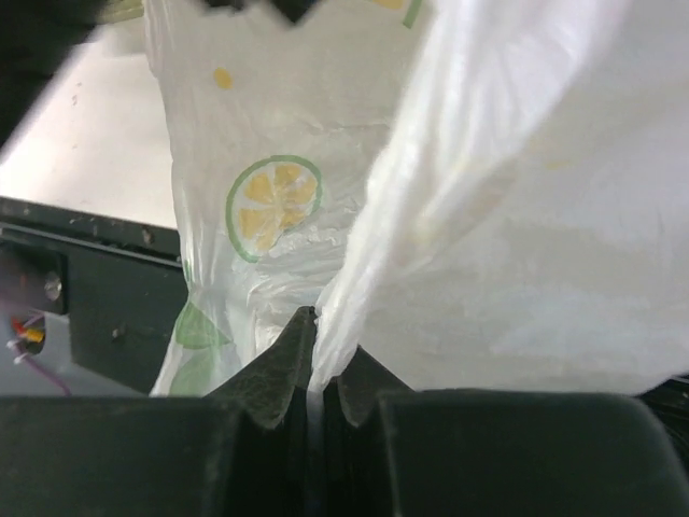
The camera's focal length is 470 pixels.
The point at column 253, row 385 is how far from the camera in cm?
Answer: 8.2 cm.
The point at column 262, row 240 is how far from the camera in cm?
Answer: 24.8 cm.
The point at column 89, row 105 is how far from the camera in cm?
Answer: 42.8 cm.
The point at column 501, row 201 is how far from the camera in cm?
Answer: 23.4 cm.
